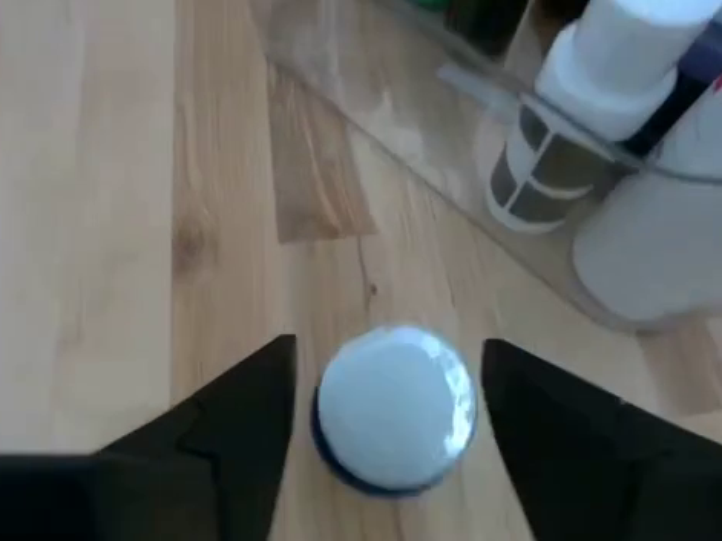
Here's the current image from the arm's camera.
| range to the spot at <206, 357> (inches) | 7.3 |
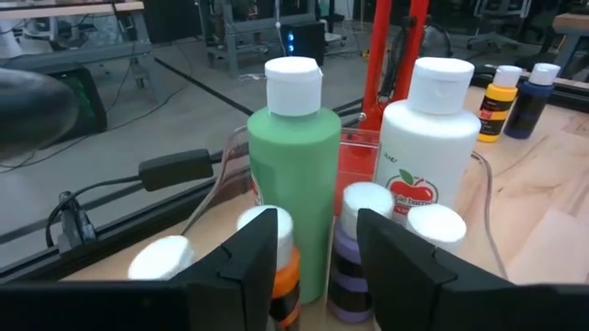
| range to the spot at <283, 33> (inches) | 134.0 |
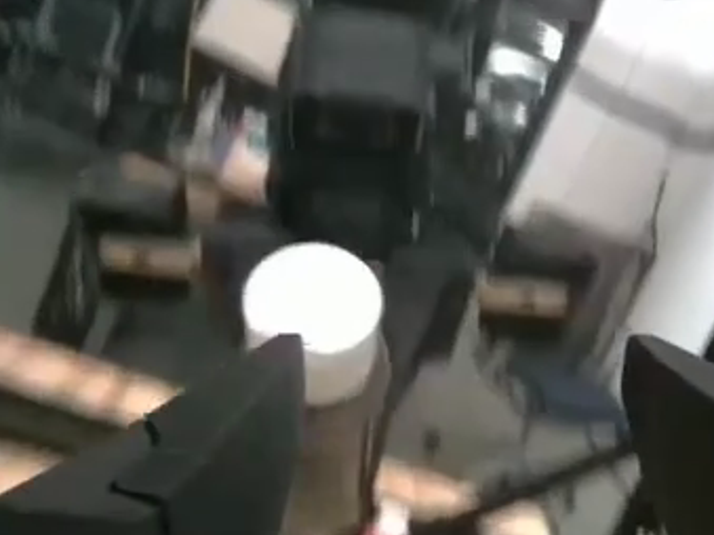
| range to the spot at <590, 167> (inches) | 179.0 |
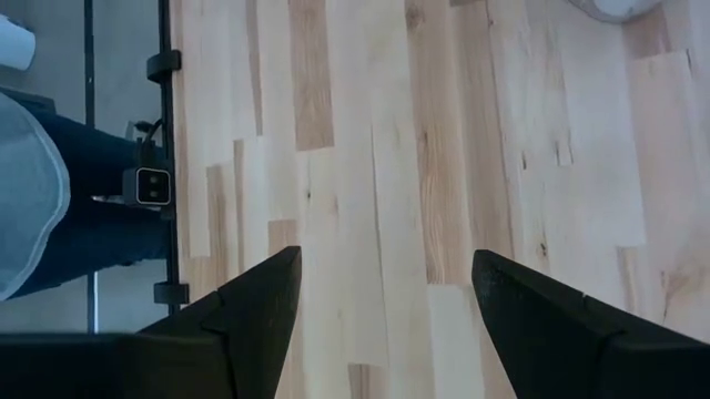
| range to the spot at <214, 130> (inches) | 17.6 |
